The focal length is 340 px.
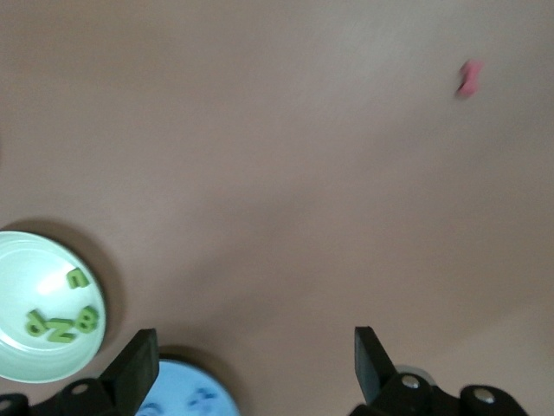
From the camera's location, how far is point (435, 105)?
1.147 ft

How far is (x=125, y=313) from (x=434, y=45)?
46.5 centimetres

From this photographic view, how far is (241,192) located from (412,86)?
214 millimetres

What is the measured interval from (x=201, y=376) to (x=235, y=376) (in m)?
0.05

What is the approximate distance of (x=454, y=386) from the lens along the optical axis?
0.41 meters

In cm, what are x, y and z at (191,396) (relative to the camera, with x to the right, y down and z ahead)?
(-10.9, 23.4, 41.6)

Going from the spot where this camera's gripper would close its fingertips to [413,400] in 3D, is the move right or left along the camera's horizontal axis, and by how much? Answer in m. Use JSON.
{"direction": "right", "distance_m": 0.049}

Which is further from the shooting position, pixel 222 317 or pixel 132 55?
pixel 222 317

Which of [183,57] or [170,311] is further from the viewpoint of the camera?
[170,311]

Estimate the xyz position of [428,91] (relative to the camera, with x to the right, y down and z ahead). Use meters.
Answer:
(0.155, -0.123, 0.347)

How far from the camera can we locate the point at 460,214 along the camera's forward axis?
1.226ft

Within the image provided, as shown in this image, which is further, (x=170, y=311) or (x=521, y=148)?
(x=170, y=311)

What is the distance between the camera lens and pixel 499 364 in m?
0.41

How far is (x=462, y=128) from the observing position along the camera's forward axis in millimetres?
354

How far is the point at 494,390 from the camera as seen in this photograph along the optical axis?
0.313ft

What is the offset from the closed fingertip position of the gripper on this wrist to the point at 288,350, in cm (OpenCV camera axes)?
(2.3, 11.6, 25.3)

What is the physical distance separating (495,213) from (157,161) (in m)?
0.38

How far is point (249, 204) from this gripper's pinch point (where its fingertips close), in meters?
0.23

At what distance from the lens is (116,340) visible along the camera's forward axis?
0.42 m

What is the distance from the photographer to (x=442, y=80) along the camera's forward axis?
1.129 feet

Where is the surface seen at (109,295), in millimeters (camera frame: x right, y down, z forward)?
(-210, 107, 411)

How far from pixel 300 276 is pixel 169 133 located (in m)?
0.22

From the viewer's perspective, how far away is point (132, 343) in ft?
0.43

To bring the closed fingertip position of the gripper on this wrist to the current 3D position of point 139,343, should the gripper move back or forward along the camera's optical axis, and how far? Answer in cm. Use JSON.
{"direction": "back", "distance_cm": 3.3}

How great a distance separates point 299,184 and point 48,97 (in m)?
0.29
